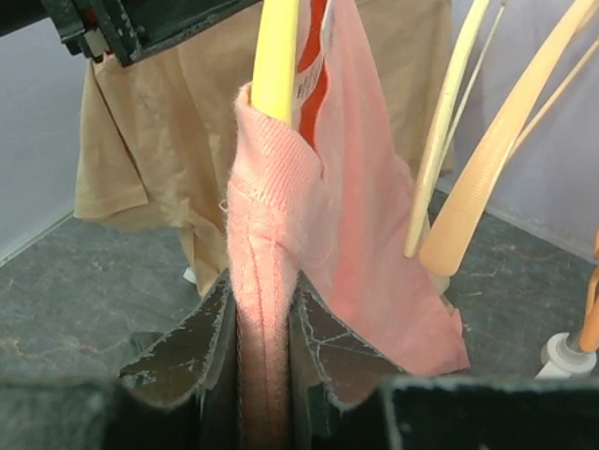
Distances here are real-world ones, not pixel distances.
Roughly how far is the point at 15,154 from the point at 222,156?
507 millimetres

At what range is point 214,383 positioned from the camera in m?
0.072

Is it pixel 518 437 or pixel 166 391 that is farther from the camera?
pixel 166 391

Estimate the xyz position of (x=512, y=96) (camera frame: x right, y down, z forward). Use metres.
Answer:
(0.133, -0.081, 0.336)

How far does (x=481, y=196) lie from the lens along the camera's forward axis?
325mm

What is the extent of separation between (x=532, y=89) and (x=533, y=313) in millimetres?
488

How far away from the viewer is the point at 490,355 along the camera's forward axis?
699 mm

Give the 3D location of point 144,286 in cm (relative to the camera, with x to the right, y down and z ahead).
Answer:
(-23.8, 9.4, 79.4)

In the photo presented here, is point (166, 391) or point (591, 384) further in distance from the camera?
point (166, 391)

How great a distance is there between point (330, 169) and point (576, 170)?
2.117 feet

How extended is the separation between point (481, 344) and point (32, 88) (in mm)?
782

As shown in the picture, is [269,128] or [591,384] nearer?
[591,384]

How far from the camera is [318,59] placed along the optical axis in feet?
0.641

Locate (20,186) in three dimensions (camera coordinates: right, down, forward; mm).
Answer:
(-486, -67, 885)

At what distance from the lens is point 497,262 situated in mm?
798

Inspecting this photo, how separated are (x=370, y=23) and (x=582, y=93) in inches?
11.46

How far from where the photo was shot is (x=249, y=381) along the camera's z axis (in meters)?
0.104

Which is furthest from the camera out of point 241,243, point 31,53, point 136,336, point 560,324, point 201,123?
point 31,53

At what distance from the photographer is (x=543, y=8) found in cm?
63.1

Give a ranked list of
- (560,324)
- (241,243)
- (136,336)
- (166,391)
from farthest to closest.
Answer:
(560,324) > (136,336) > (241,243) > (166,391)

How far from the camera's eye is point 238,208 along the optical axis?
120 millimetres

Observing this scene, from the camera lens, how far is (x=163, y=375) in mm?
76

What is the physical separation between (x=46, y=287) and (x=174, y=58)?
1.659 feet
